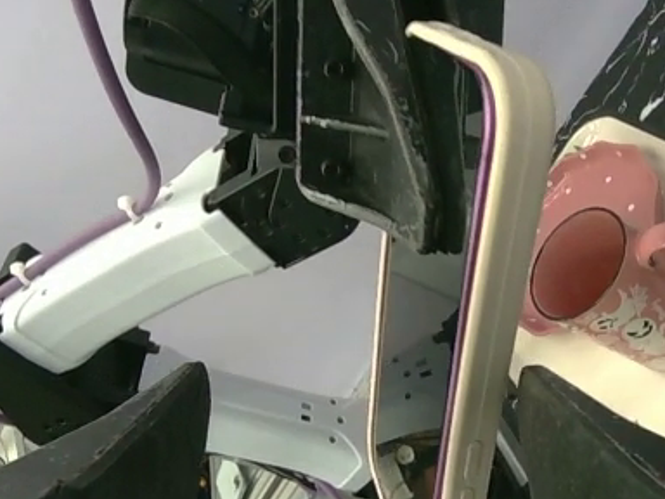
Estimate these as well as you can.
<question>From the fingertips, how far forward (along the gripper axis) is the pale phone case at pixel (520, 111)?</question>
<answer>0.02 metres.</answer>
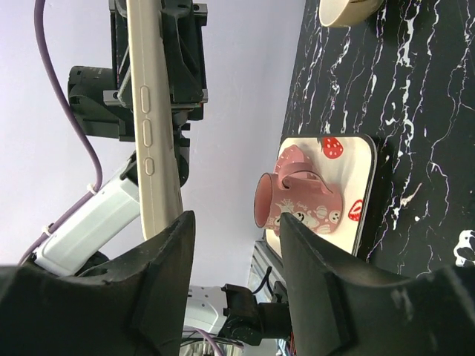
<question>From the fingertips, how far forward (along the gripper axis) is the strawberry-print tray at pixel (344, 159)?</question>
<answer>0.24 metres.</answer>
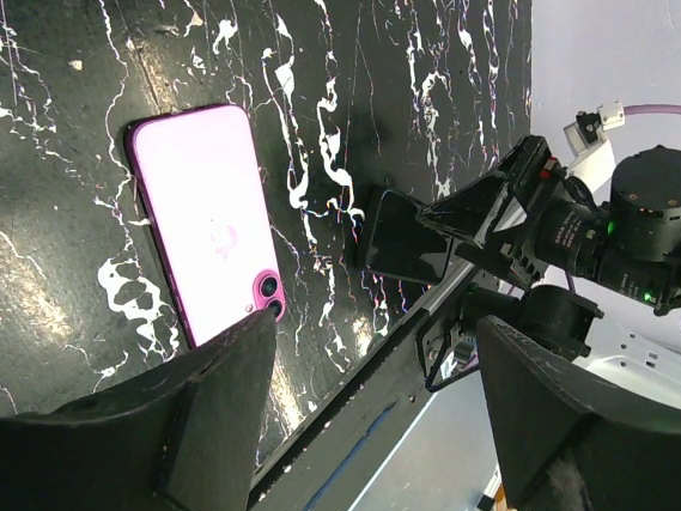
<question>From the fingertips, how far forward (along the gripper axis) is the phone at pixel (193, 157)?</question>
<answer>0.12 metres.</answer>
